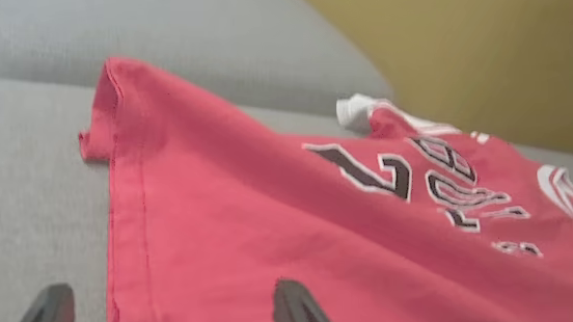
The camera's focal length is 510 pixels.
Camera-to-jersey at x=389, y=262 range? 27.2 centimetres
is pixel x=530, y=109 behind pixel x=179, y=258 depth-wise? Yes
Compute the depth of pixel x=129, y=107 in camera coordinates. 30.1 centimetres
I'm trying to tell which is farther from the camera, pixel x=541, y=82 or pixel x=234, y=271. Pixel x=541, y=82
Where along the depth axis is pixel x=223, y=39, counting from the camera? 67.0 centimetres
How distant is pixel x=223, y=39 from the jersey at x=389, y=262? 46.6 centimetres
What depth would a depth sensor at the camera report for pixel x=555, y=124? 76.6 centimetres
